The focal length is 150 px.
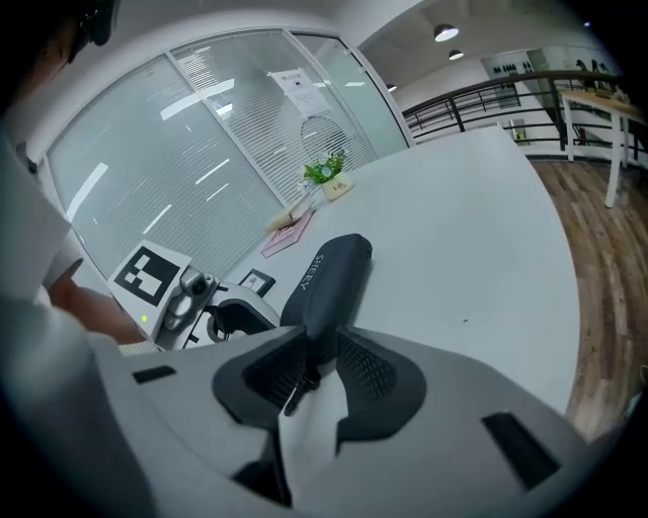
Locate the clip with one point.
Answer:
(293, 407)

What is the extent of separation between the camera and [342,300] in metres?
0.15

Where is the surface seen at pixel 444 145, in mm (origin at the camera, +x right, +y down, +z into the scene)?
(428, -387, 388)

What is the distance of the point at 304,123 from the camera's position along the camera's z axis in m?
0.90

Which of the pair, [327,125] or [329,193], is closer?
[329,193]

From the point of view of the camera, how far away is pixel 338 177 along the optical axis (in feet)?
1.80

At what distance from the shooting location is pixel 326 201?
637mm

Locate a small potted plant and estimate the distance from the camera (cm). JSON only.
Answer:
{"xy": [327, 167], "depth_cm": 50.0}

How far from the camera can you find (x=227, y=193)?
73.6 centimetres

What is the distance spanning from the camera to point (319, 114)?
94.7 centimetres

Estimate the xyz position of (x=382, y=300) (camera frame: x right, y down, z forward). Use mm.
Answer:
(64, 52, 159)

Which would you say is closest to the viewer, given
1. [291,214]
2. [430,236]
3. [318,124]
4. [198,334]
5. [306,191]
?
[198,334]

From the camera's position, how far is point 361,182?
55.7cm

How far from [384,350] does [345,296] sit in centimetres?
8.7

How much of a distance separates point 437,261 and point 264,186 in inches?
36.83

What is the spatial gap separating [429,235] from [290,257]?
322 mm

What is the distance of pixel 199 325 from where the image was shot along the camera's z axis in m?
0.13

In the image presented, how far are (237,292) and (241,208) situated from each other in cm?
77.6

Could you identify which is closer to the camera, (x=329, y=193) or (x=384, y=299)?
(x=384, y=299)
